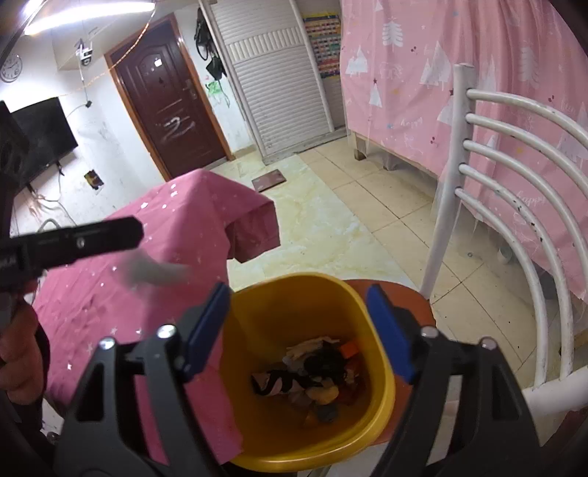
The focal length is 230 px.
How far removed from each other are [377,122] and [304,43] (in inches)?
43.48

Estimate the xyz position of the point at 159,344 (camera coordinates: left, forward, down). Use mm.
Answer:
(49, 62, 40)

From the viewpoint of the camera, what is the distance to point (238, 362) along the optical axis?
29.7cm

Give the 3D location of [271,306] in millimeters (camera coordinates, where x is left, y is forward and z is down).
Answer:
(37, 304, 105)

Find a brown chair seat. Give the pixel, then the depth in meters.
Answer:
[415,305], 0.384 meters

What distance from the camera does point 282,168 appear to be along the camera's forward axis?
197.4 centimetres

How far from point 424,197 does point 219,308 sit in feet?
4.570

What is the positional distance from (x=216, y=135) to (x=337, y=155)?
145.7cm

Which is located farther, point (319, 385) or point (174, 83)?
point (174, 83)

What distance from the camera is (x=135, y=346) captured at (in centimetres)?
6.2

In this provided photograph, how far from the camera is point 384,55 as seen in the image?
0.890m

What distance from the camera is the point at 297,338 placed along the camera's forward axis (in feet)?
1.158

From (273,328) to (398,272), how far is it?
77.6 cm

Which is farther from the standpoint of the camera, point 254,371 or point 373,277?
point 373,277

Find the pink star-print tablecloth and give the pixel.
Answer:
(176, 257)

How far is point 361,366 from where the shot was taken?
30.4 cm

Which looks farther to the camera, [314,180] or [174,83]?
[174,83]

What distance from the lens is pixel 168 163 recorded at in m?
2.327

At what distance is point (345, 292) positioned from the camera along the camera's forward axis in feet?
0.799

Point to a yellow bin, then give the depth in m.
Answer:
(294,305), 0.306 m
